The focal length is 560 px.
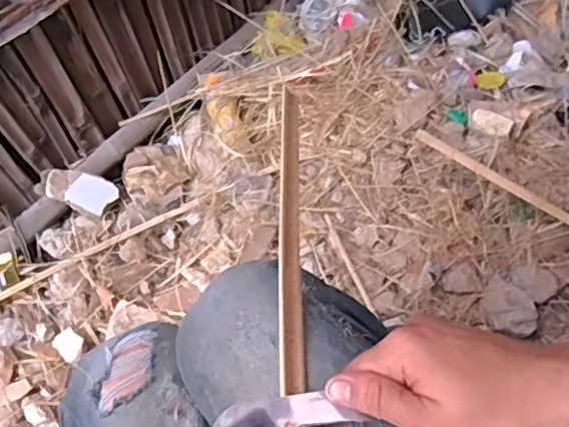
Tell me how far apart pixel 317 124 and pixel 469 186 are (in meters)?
0.291

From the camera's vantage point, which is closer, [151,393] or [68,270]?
[151,393]

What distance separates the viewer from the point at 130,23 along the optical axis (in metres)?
0.998

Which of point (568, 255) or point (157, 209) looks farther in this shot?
point (157, 209)

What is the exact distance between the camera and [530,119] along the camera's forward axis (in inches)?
40.80

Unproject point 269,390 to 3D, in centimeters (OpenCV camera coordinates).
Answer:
(-0.9, 11.3, 35.9)

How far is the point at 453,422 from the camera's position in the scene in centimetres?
30.2

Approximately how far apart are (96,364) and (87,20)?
0.688m

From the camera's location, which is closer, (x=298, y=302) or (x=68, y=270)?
(x=298, y=302)

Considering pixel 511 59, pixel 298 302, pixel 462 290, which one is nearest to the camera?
pixel 298 302

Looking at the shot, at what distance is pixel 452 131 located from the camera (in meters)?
1.001

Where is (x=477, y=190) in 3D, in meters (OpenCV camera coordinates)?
(0.319, -0.037, 0.927)

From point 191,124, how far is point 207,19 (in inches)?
9.07

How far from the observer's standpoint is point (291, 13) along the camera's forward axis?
124.1 centimetres

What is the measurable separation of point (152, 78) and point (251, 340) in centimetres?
83.3

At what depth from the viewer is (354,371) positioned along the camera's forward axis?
1.119 ft

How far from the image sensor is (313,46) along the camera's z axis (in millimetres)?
1109

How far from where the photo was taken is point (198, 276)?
93.4 cm

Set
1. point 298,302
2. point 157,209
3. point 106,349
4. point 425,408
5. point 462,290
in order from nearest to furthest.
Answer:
point 425,408 < point 298,302 < point 106,349 < point 462,290 < point 157,209

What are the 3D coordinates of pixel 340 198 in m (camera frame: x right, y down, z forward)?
(0.097, -0.025, 0.979)

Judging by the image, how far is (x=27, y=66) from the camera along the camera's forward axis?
0.869 meters

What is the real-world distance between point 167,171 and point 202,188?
0.248ft

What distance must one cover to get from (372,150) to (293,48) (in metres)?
0.279
